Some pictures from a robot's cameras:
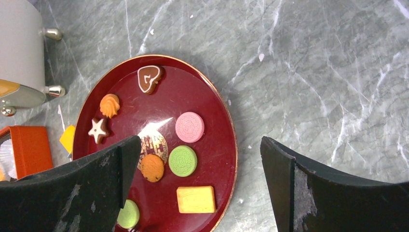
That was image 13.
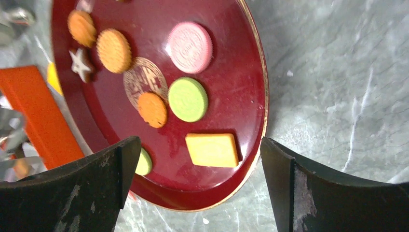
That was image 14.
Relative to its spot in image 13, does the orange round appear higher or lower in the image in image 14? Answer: Higher
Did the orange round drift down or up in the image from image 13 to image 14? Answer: Up
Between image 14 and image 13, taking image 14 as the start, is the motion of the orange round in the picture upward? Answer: No
